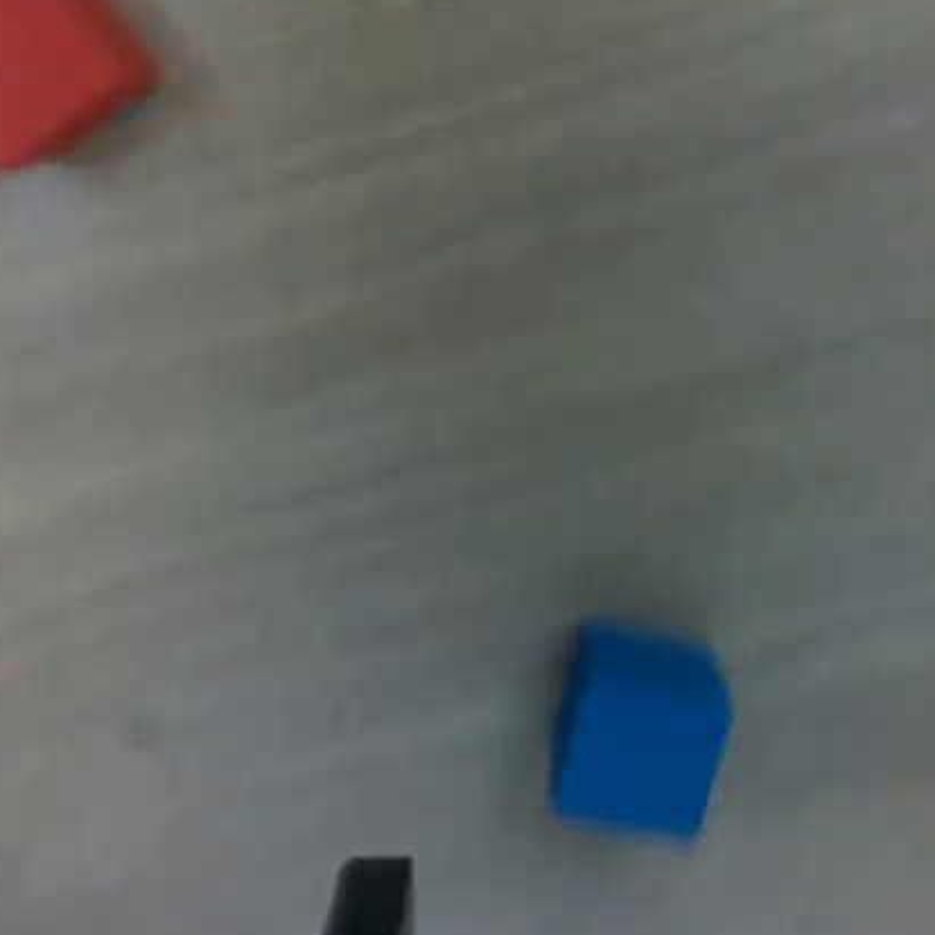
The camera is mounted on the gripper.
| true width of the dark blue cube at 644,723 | 2.9 cm |
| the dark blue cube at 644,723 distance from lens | 23.6 cm |
